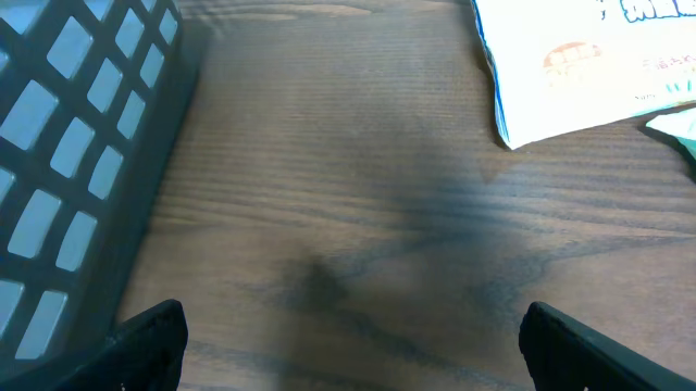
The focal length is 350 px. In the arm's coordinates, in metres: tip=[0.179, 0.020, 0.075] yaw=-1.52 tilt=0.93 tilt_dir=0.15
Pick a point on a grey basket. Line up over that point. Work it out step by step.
Grey basket: at (98, 77)
Spot straight below the gripper: (371, 344)
Offset right in the picture: about -0.118 m
Offset up in the picture: about 0.108 m
Picture right, in the arm's axes = (cos(yaw), sin(yaw)) = (cos(-1.52), sin(-1.52)) = (0.051, -0.999)
Picture up, in the arm's axes = (-sin(yaw), cos(yaw)) = (0.999, 0.051)
Move = offset right * picture right + offset up * picture up = -0.118 * (0.051, -0.999) + 0.108 * (0.999, 0.051) = (0.102, 0.123) m
Target = tip + move = (0.179, 0.020) + (0.102, 0.123) = (0.281, 0.143) m
Distance to move = sqrt(0.102^2 + 0.123^2) = 0.160 m
Lined up already (within 0.02 m)? 0.160 >= 0.02, so no
